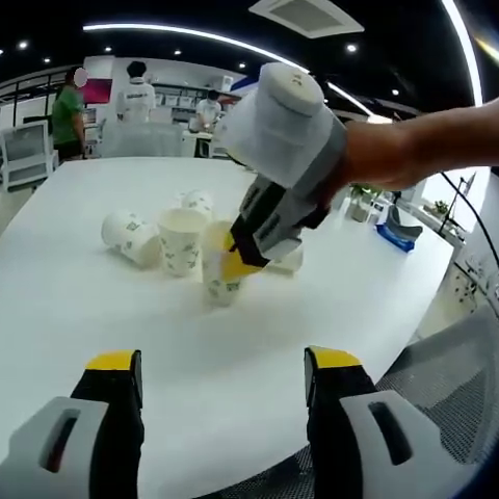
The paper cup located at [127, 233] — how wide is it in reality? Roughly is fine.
approximately 2 inches
